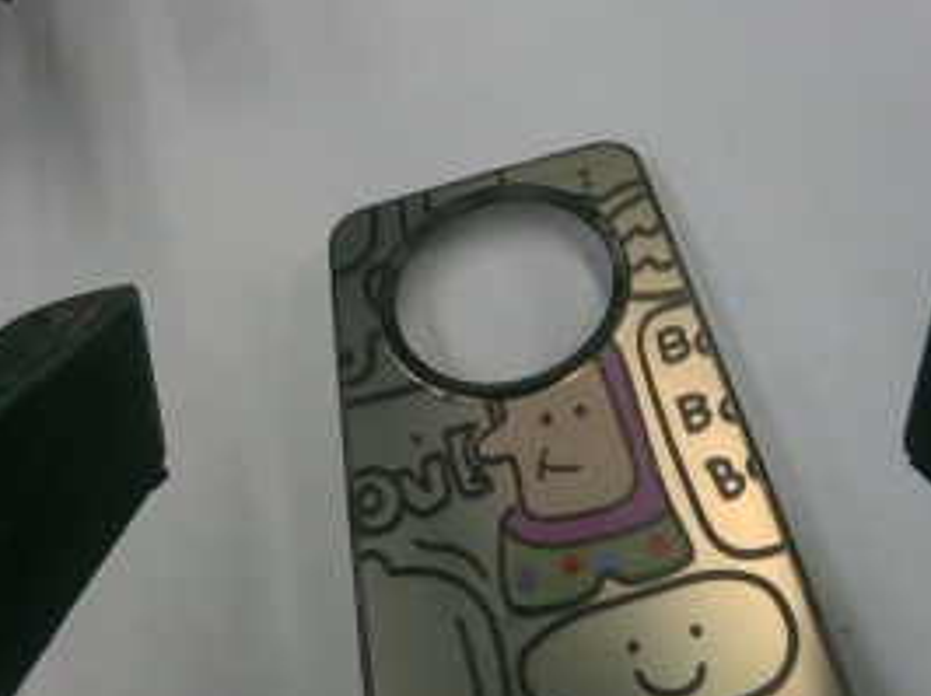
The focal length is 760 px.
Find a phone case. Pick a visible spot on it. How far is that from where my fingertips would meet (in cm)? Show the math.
Where the fingertips would meet: at (538, 369), depth ≈ 11.2 cm
Phone case: at (586, 603), depth ≈ 13.4 cm
Forward = object depth − fingertip depth = 13.4 − 11.2 = 2.2 cm
Right of the fingertips ≈ 1.0 cm
Down from the fingertips ≈ 4.3 cm
Distance = √(forward² + right² + down²) = √(2.2² + 1.0² + 4.3²) = 4.9 cm
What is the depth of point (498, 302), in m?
0.182
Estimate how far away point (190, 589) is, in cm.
16.1
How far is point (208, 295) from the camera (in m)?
0.203
